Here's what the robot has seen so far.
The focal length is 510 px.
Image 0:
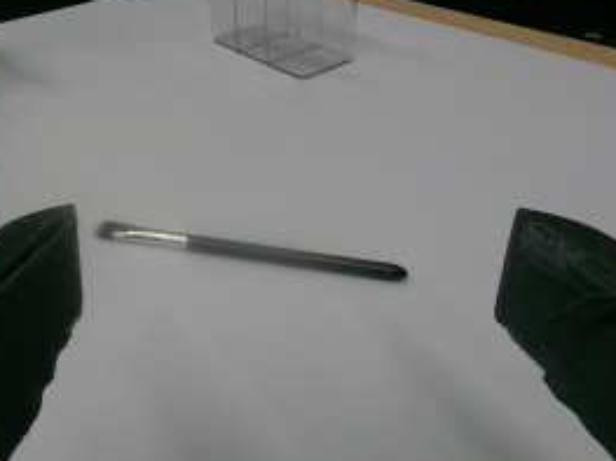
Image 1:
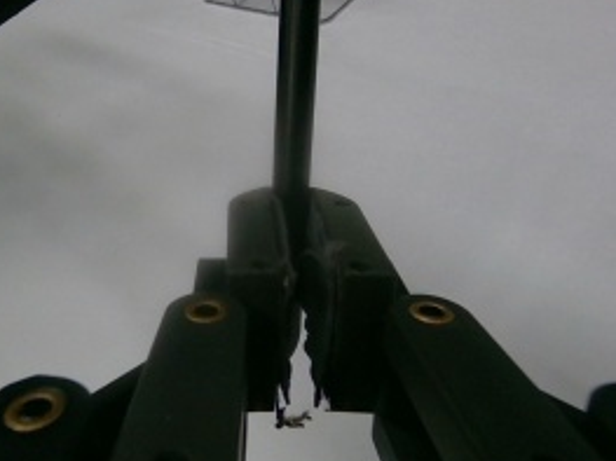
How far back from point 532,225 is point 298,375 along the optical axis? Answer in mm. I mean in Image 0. 108
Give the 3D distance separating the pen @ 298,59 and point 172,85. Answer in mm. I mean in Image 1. 273
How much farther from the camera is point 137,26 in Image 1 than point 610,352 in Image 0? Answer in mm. 313
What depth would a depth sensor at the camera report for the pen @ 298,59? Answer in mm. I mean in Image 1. 76
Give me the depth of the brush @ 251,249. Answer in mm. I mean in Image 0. 246
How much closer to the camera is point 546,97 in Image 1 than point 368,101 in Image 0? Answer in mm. 122
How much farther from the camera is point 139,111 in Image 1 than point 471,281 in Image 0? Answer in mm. 83
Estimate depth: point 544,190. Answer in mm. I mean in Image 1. 214
